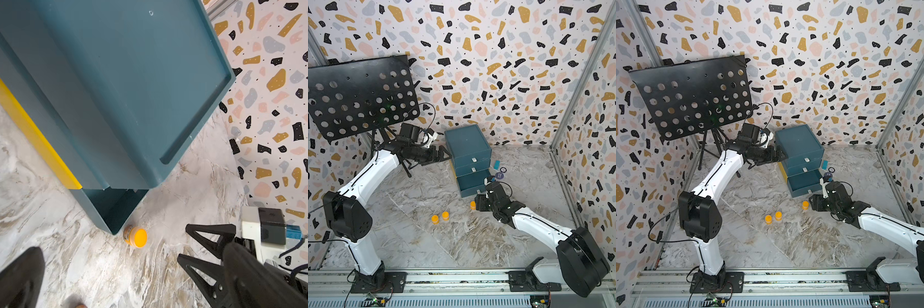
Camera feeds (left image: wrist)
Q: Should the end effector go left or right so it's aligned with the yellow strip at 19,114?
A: The lateral correction needed for the yellow strip at 19,114 is to the left.
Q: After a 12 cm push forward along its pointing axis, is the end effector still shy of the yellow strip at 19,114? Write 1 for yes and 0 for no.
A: 1
